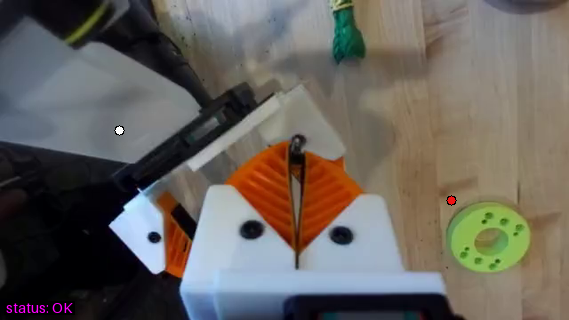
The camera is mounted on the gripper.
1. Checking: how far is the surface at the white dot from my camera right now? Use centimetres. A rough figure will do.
~17 cm
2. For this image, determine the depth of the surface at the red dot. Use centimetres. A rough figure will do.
~40 cm
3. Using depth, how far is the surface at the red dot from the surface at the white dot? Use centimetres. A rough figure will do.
~37 cm
